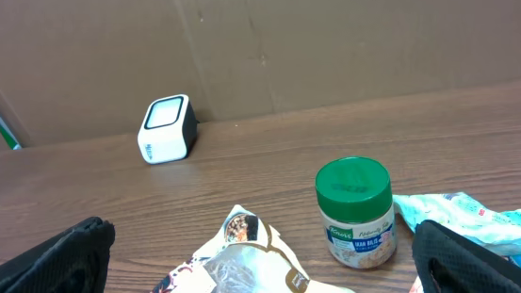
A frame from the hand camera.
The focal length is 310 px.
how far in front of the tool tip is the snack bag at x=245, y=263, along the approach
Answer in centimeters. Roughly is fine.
13 centimeters
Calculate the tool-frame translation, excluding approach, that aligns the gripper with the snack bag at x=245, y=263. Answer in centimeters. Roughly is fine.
2 centimeters left, 17 centimeters down
